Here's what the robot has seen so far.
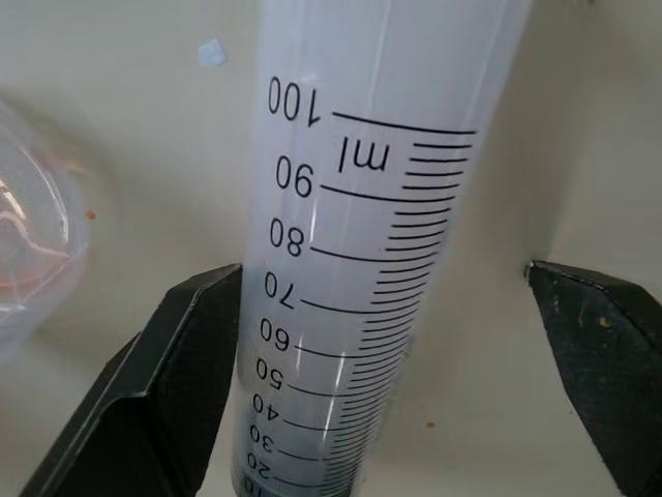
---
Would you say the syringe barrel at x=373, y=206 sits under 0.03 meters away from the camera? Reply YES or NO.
NO
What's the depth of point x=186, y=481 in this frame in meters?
About 0.07 meters.
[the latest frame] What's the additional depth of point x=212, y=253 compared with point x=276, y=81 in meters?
By about 0.04 meters.
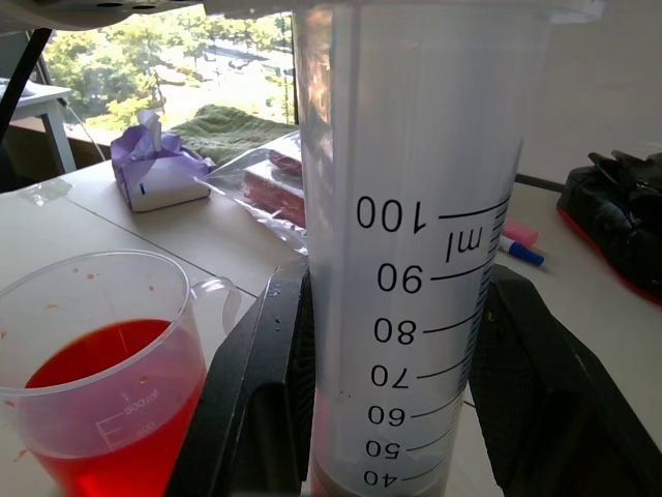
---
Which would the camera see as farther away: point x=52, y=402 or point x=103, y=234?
My answer is point x=103, y=234.
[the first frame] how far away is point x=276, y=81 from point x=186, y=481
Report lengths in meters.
Roughly 0.07 meters.
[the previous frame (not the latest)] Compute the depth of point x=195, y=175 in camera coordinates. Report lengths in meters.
Maybe 0.10 meters.
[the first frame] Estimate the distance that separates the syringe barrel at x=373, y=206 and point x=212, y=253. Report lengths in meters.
Estimated: 0.05 meters.
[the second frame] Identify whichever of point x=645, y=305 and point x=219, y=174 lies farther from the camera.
Point x=219, y=174 lies farther out.
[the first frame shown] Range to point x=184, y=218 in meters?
It's 0.10 meters away.
